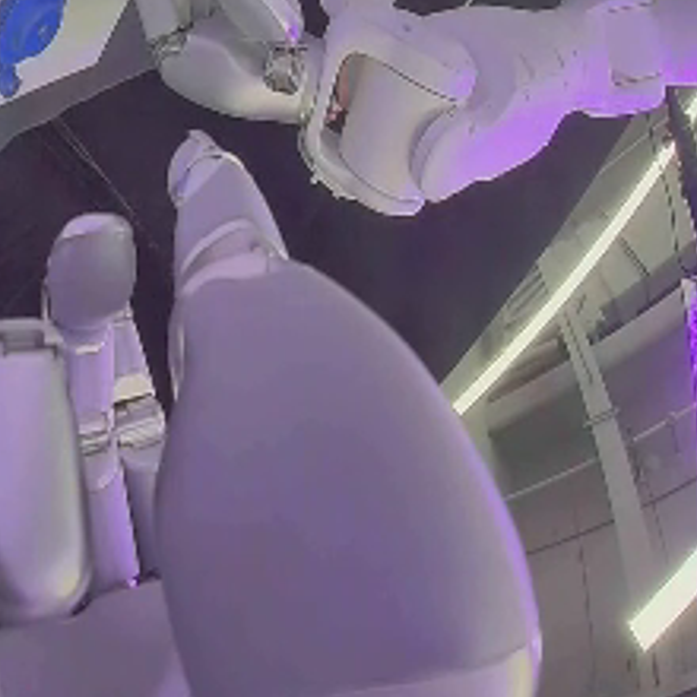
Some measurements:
Input: Going by depth from the camera, is the spot at 533,467 the nearer one relative to the spot at 578,169? Yes or no?
Output: no
Input: Order the spot at 524,445 and the spot at 426,334 by distance to the camera: which is closest?
Output: the spot at 426,334
Input: What's the depth to the spot at 540,346?
Output: 8.8 feet
Input: i need the depth for the spot at 26,17
Output: 0.6 feet
Input: Would the spot at 562,369 be more than 18 feet from the camera in this shot? Yes or no?
Output: no
